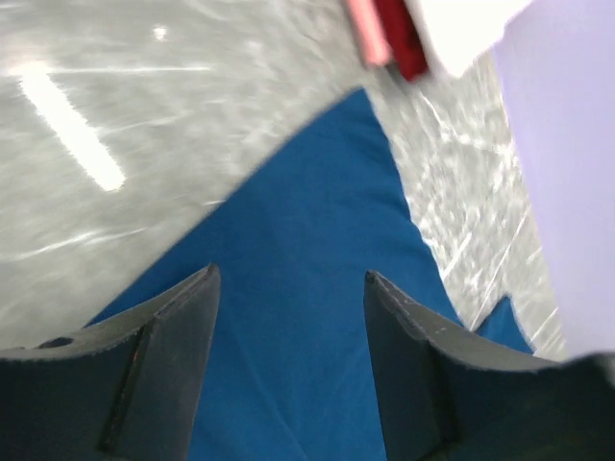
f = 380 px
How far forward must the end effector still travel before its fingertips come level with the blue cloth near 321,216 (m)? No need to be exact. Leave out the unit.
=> 0.15
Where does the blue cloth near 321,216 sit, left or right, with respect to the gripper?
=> right
